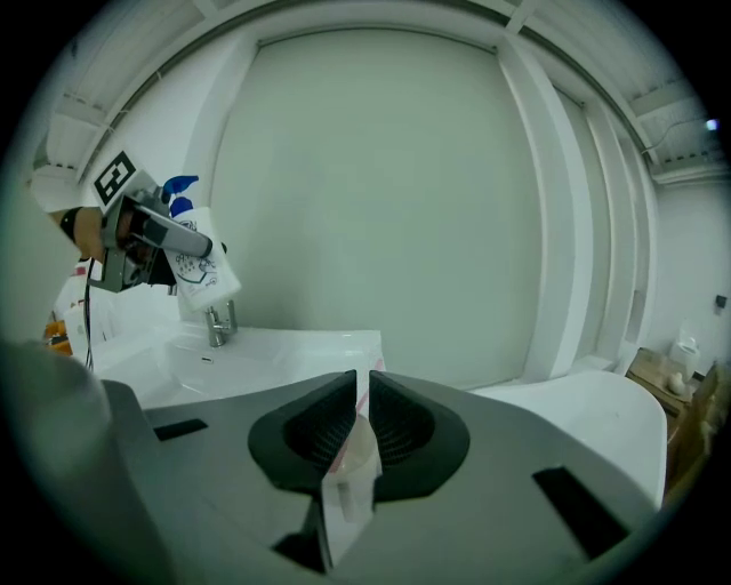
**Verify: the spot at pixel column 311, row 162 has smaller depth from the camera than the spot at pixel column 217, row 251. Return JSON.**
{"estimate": false}

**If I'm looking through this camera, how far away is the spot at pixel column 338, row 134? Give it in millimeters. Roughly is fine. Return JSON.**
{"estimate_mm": 530}

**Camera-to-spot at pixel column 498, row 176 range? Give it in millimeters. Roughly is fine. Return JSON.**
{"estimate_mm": 539}

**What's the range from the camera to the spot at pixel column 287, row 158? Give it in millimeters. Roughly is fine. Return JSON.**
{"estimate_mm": 549}

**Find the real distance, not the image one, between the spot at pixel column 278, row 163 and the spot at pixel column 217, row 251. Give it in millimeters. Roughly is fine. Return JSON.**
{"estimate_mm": 620}

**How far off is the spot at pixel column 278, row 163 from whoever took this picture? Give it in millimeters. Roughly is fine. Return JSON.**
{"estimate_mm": 553}

